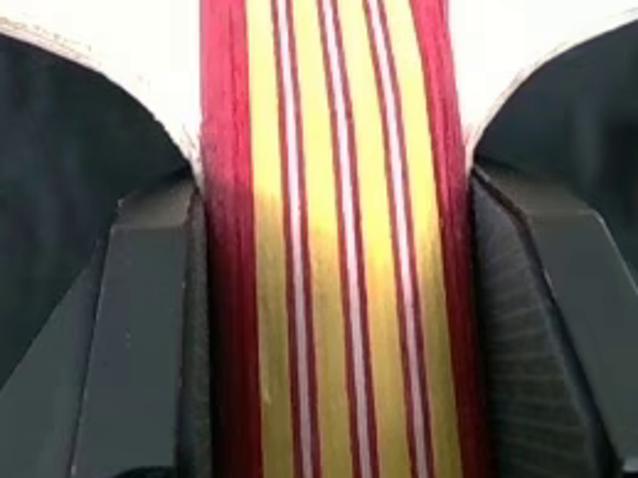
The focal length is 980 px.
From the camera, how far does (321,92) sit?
92mm

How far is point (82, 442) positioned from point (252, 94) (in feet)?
0.13

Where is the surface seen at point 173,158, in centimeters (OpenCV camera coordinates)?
(-1.8, -1.0, 11.9)

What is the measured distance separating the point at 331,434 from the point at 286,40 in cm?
3.8

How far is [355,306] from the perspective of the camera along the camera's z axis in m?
0.09

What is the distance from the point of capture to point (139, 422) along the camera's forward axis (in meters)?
0.06

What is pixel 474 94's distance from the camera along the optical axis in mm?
99

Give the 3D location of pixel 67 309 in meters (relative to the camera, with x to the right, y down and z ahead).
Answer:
(-0.019, 0.005, 0.072)

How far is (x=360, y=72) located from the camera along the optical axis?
0.09 m

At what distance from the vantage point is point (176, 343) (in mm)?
67

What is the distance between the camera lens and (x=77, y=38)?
9.8 centimetres

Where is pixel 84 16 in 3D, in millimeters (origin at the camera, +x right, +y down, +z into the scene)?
(-25, -23, 99)

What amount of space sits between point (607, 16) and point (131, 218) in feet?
0.19

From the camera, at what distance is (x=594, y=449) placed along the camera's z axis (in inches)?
2.56

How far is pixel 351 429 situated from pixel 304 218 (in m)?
0.02

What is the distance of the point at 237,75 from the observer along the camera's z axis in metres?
0.09

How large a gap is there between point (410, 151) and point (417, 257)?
0.01 m
